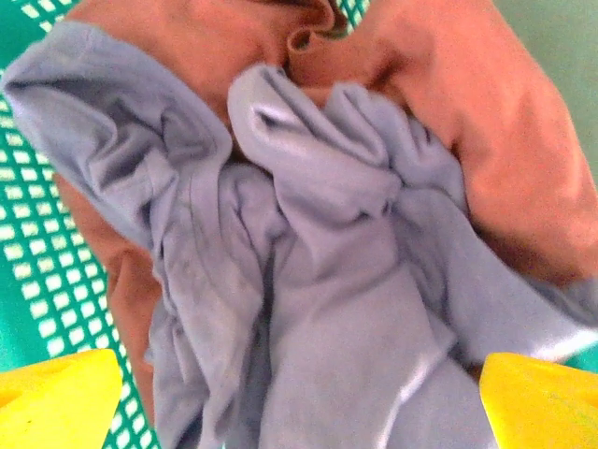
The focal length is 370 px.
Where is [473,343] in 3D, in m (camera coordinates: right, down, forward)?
(0.079, 0.053, 0.166)

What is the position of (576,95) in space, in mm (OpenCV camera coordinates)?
(173, -82, 227)

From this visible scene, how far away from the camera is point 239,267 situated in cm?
20.0

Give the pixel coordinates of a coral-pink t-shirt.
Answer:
(486, 140)

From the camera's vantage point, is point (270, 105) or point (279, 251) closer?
point (270, 105)

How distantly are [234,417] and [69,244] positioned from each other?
0.420 feet

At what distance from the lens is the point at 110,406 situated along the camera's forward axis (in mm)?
90

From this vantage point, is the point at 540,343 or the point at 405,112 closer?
the point at 540,343

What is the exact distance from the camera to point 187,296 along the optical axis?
0.608 feet

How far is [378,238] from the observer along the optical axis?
198mm

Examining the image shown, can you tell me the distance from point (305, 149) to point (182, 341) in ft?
0.372

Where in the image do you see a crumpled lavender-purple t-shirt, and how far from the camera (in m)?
(327,281), 0.187 m

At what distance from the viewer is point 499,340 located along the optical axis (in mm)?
155

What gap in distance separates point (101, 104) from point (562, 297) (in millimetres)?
231

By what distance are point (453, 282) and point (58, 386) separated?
163 mm

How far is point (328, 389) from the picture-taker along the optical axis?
0.158m

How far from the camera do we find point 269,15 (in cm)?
21.7

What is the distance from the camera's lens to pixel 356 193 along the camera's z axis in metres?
0.187

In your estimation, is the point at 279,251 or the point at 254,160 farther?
the point at 279,251
